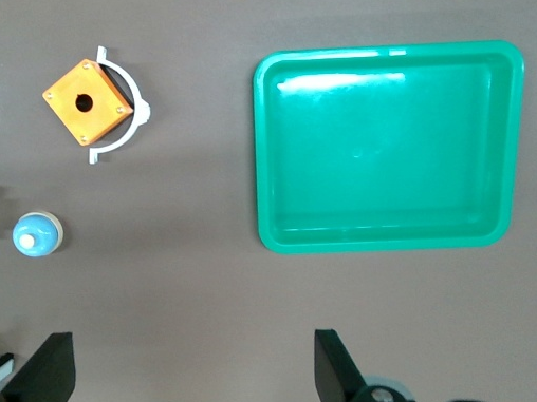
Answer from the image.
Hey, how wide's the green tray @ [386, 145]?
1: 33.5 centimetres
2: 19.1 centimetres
1
